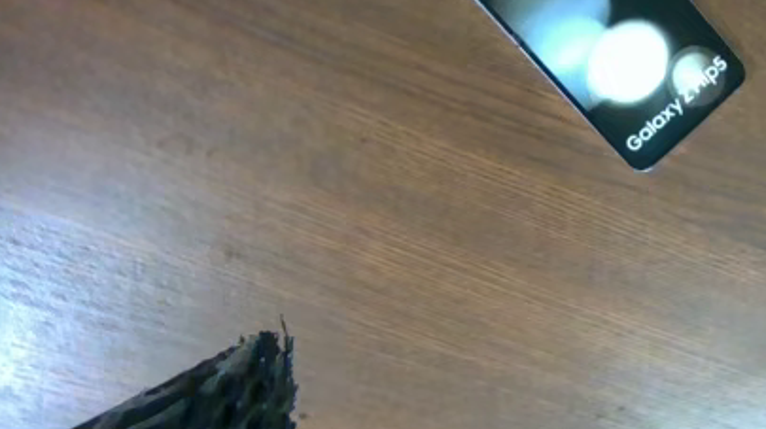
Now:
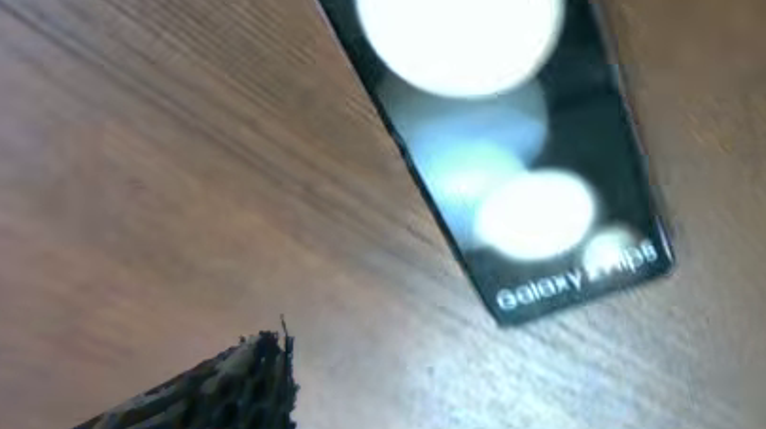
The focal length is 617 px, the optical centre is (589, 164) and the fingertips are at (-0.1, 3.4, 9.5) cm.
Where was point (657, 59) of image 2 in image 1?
out of view
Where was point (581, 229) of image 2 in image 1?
[664, 63]
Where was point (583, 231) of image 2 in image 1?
[665, 64]
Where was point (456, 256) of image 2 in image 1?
[586, 118]
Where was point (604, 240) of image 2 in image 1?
[683, 66]
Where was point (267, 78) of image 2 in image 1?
[423, 32]
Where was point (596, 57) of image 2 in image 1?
out of view
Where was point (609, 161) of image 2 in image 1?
[661, 1]
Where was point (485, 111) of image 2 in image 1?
out of view
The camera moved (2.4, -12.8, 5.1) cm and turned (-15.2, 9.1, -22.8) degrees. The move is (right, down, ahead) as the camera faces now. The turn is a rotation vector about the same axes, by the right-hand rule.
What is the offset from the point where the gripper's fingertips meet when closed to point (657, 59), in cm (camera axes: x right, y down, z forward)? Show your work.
Same point in image 1: out of view, so can't triangulate
Depth by eye ≈ 18.9 cm
Right of the camera = (x - centre x) · depth / focal length = (657 - 589) · 18.9 / 617 = 2.1 cm
Down from the camera = (y - centre y) · depth / focal length = (59 - 164) · 18.9 / 617 = -3.2 cm
From the fingertips = (right, down, depth) - fingertips = (2.1, -3.2, 18.9) - (-0.1, 3.4, 9.5) = (2.2, -6.6, 9.4) cm
Is that point where the fingertips would close? no
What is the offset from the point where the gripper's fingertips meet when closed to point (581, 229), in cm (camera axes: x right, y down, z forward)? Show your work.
Same point in image 1: (664, 63)
Lens distortion: small
With the camera's turn undone = (664, 63) rotated by (15.2, -9.1, 22.8) degrees = (639, -89)
Shift in y = -89 - 229 = -318 px
Pixels from centre = -89 - 164 = -253 px
Depth = (focal length · move down - pixels from centre · move ahead) / shift = (617 · (-12.8) - (-253) · 5.1) / (-318) = (-7897.6 - (-1290.3)) / (-318) = -6607.3 / (-318) = 20.8 cm
Right of the camera = (x - centre x) · depth / focal length = (581 - 589) · 20.8 / 617 = -0.3 cm
Down from the camera = (y - centre y) · depth / focal length = (229 - 164) · 20.8 / 617 = 2.2 cm
From the fingertips = (right, down, depth) - fingertips = (-0.3, 2.2, 20.8) - (-0.1, 3.4, 9.5) = (-0.2, -1.2, 11.3) cm
Is that point where the fingertips would close? no
